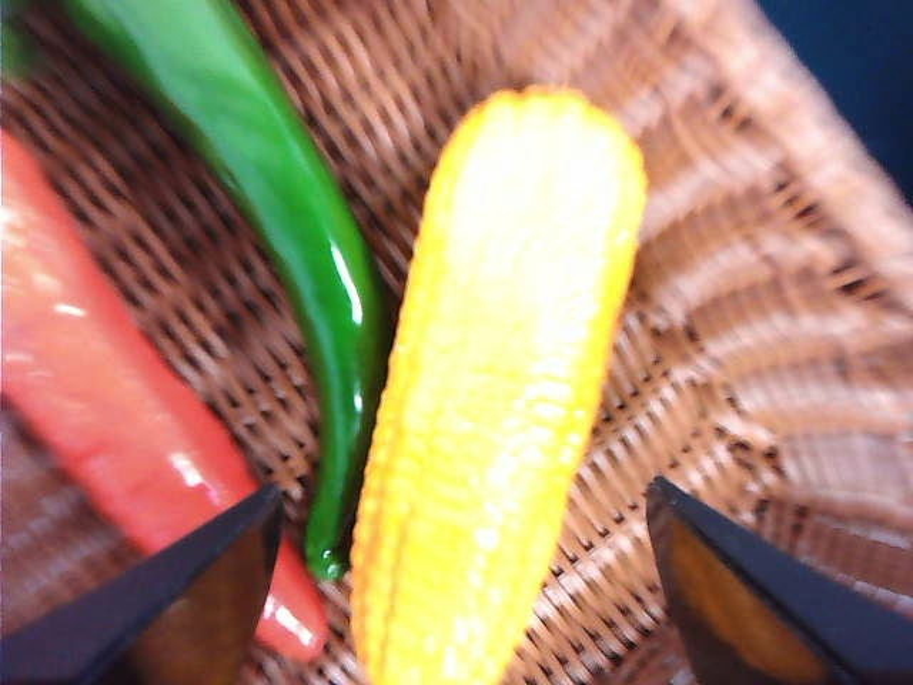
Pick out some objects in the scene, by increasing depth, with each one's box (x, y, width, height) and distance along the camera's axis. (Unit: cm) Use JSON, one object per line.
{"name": "yellow corn cob", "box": [352, 88, 293, 597], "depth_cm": 12.5}
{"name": "green chili pepper", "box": [66, 0, 325, 578], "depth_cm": 13.8}
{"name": "red chili pepper", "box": [0, 133, 327, 528], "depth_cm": 14.2}
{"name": "brown wicker basket", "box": [1, 0, 912, 684], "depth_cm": 15.8}

